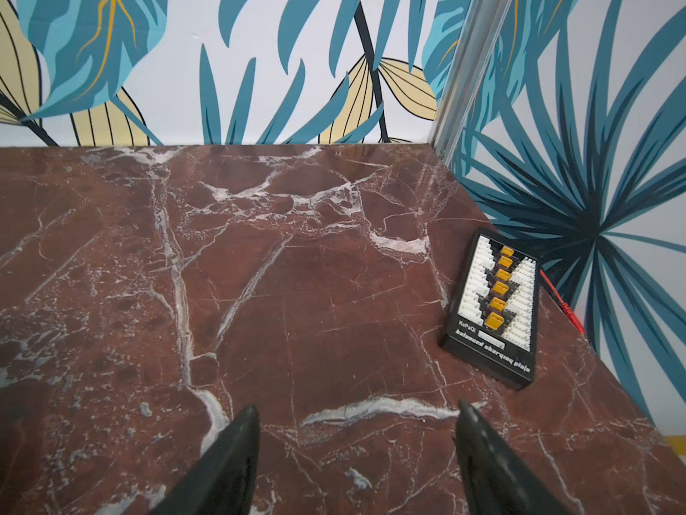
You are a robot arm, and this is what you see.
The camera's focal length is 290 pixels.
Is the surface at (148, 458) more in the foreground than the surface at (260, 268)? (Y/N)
Y
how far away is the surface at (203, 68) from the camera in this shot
354 mm
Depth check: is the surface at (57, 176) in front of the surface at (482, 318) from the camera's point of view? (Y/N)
N
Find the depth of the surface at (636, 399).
258 mm
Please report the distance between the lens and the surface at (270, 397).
194 mm
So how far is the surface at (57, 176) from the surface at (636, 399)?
607 mm
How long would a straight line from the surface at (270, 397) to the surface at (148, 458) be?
69 mm
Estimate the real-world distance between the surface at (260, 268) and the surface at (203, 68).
258 mm
